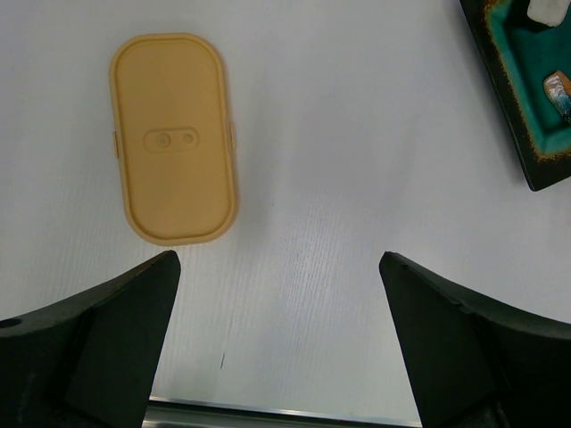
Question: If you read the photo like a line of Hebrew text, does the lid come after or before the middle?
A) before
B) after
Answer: B

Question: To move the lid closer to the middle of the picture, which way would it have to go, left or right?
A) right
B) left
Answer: A

